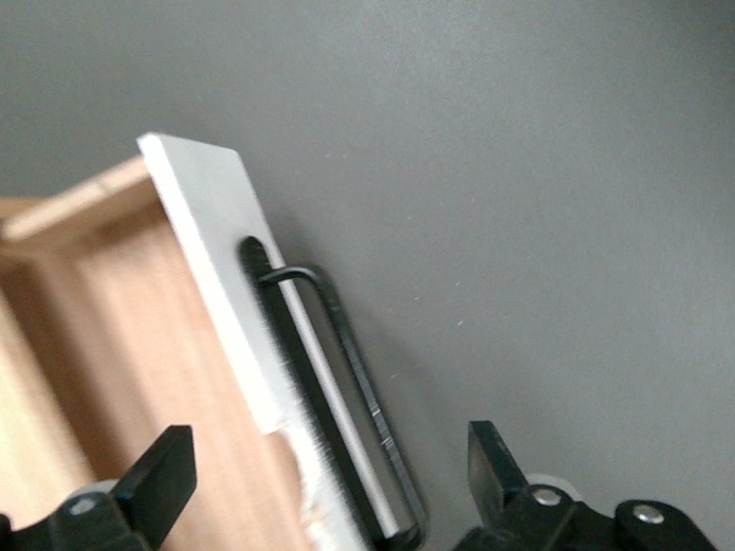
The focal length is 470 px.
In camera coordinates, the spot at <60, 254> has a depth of 0.28 meters.
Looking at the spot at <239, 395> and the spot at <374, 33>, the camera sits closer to the spot at <239, 395>.
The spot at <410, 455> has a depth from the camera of 0.41 meters.
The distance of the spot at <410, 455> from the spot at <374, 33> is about 0.35 meters.
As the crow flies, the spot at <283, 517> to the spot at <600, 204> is 0.31 meters.
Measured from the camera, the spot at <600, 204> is 0.35 meters away.
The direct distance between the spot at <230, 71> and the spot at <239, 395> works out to 0.27 meters.
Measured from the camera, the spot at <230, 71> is 0.39 meters away.
